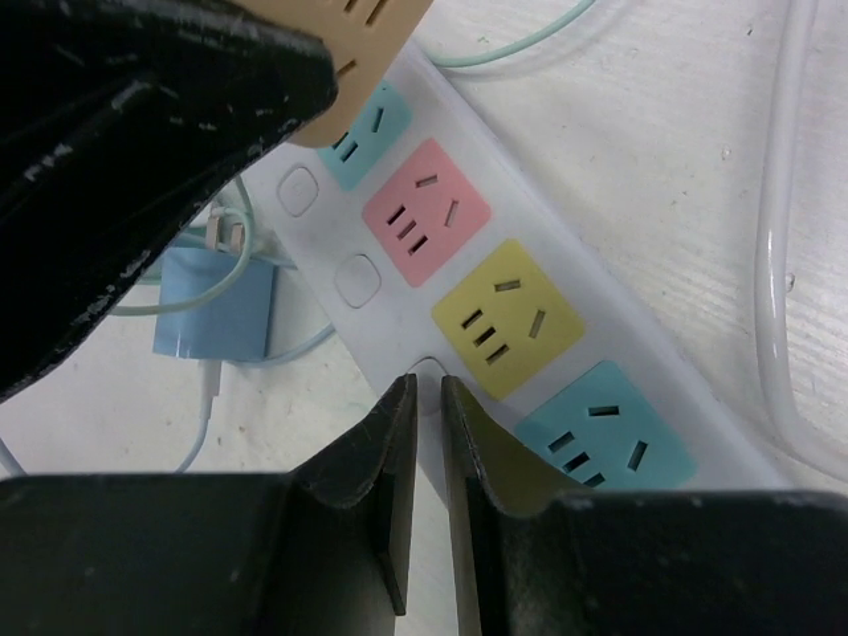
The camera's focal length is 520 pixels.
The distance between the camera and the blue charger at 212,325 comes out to 20.0 centimeters.
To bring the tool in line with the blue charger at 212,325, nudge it left.
